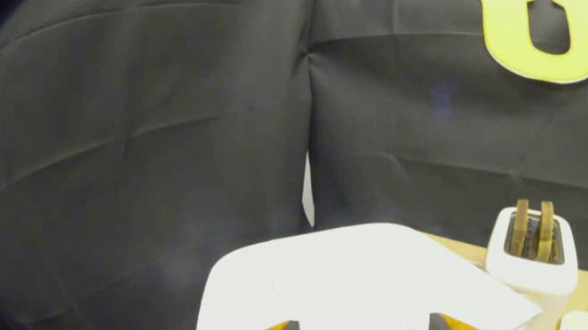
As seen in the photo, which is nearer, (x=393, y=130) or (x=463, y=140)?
(x=463, y=140)

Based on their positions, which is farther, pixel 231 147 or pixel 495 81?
pixel 231 147

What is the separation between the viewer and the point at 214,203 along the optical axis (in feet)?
2.20

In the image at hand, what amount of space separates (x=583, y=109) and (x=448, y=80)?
11.51 inches

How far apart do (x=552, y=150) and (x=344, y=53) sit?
0.54 m

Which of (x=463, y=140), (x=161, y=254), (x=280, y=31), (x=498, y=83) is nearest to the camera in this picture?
(x=498, y=83)

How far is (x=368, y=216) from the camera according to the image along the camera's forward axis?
71.5 centimetres

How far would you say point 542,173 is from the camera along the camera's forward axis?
393 mm

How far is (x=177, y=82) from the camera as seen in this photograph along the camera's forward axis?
1.890 ft

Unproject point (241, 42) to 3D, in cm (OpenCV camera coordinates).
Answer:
(-14.8, -35.2, 65.1)

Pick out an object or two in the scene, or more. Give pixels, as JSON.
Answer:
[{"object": "white toaster", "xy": [531, 255]}]

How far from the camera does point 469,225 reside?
1.731 ft

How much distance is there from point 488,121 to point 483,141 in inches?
1.87

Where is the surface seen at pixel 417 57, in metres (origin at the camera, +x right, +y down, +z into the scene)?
(0.255, -0.281, 0.543)

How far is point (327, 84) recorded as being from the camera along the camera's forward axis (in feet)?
2.36

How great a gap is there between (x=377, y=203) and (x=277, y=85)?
438mm

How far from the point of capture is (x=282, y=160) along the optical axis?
30.20 inches

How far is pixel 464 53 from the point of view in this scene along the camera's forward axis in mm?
469
